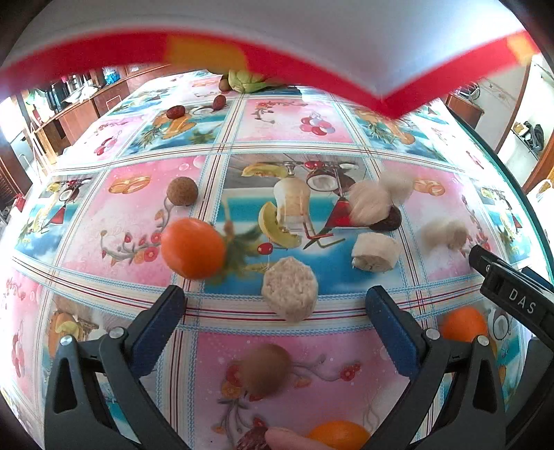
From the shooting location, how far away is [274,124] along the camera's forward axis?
217 mm

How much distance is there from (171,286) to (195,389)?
56 mm

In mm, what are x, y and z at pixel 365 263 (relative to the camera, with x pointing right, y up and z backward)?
(51, -20, -112)

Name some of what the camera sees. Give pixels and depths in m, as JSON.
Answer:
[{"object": "pale peeled chunk", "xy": [289, 293], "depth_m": 0.088}, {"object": "brown round fruit", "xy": [182, 191], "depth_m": 0.138}, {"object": "dark date", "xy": [390, 220], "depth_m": 0.128}, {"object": "blurred kiwi", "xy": [267, 369], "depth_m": 0.087}, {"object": "tangerine", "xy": [193, 253], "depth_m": 0.099}, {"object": "fruit-print tablecloth", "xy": [284, 128], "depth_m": 0.212}]

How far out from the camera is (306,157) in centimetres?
18.0

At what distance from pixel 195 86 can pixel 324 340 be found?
441 millimetres

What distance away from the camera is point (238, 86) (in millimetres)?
272

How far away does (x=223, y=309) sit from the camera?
0.11m

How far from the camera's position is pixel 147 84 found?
1.225 feet

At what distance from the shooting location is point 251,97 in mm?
273

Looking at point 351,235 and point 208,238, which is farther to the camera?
point 351,235

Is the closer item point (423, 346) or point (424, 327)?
point (423, 346)

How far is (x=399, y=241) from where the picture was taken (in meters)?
0.13

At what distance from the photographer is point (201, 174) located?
168mm

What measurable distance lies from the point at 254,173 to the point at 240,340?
0.12 m

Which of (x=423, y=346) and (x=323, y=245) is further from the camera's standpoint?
(x=323, y=245)

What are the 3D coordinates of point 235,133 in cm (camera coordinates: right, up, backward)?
(-4.1, 10.0, -20.6)

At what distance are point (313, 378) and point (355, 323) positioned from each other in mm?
37
